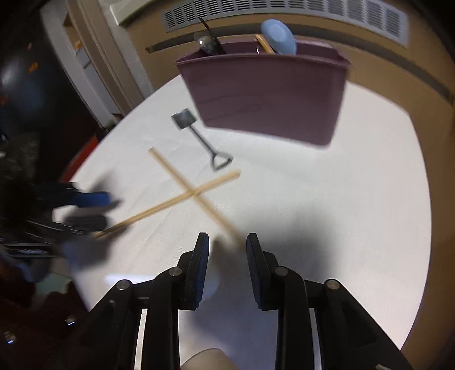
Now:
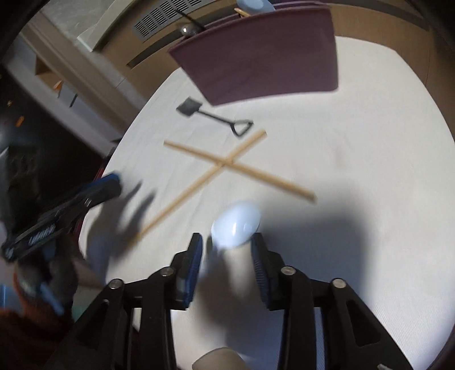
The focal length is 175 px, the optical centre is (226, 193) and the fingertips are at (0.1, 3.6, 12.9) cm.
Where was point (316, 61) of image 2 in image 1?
[317, 114]
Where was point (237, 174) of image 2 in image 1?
[199, 208]
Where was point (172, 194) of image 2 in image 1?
[141, 206]
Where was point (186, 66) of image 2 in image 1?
[189, 81]
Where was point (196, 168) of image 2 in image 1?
[168, 188]
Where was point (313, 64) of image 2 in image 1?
[312, 117]
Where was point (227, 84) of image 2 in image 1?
[223, 110]
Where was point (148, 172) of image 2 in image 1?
[127, 175]
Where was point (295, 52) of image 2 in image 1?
[297, 100]
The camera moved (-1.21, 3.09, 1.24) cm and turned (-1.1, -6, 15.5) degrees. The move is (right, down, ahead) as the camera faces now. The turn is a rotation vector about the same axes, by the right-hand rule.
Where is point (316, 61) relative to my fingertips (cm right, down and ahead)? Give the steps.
Match in image 1: (317, 114)
Lens distortion: too large to triangulate
Estimated depth ≈ 12.7 cm
Right of the camera ≈ 9.5 cm
Down from the camera ≈ -13.9 cm
Offset = (right, down, depth) - fingertips = (9.5, -13.9, 12.7) - (0.1, 3.6, 12.9) = (9.4, -17.5, -0.2) cm
If I closed now, would that point be between the fingertips? no
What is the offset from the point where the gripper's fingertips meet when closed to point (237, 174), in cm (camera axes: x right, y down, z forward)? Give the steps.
Match in image 1: (199, 208)
Lens distortion: small
With the camera's turn undone = (199, 208) rotated by (1.1, 6, -15.5) degrees = (222, 209)
Shift in y = 209 - 174 = 35 px
Pixels from centre = 209 - 193 = 16 px
Depth = (focal length × move down - pixels from centre × move ahead) / shift = (175 × 3.09 - 16 × 1.24) / 35 = (540.75 - 19.84) / 35 = 520.91 / 35 = 14.9 cm
Right of the camera = (x - centre x) × depth / focal length = (237 - 226) × 14.9 / 175 = 0.9 cm
Down from the camera = (y - centre y) × depth / focal length = (174 - 193) × 14.9 / 175 = -1.6 cm
Offset = (right, down, depth) - fingertips = (0.9, -1.6, 14.9) - (0.1, 3.6, 12.9) = (0.8, -5.2, 2.0) cm
If I closed now, would that point be between the fingertips? no
